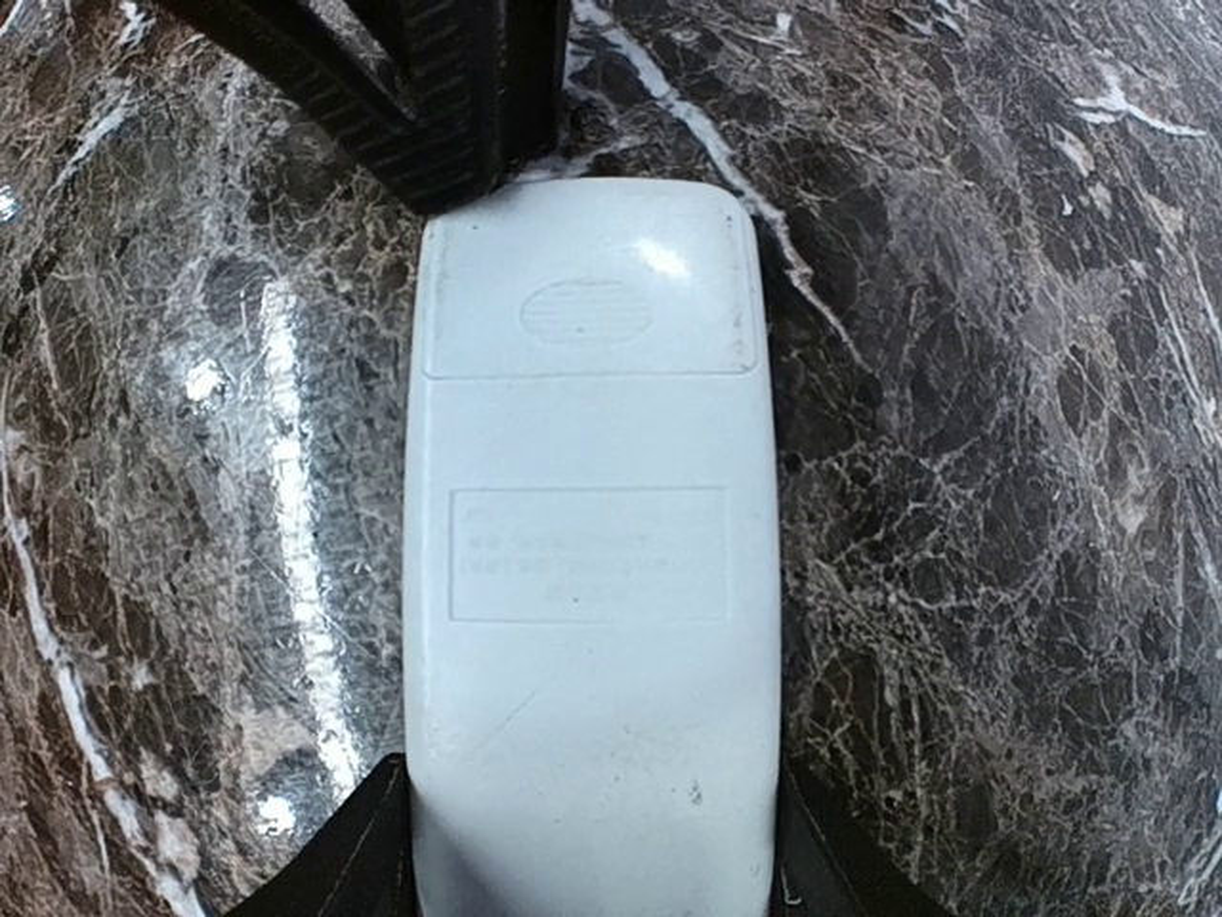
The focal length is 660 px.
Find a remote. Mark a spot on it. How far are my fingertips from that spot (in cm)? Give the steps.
Where the fingertips would meet: pixel (595, 792), depth ≈ 9.4 cm
Remote: pixel (589, 575), depth ≈ 8.5 cm
Ahead = object depth − fingertip depth = 8.5 − 9.4 = -0.9 cm
Right of the fingertips ≈ -0.1 cm
Down from the fingertips ≈ -3.7 cm
Distance = √(ahead² + right² + down²) = √((-0.9)² + (-0.1)² + (-3.7)²) = 3.8 cm
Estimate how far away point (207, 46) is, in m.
0.128
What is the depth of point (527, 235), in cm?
9.4
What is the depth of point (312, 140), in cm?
12.0
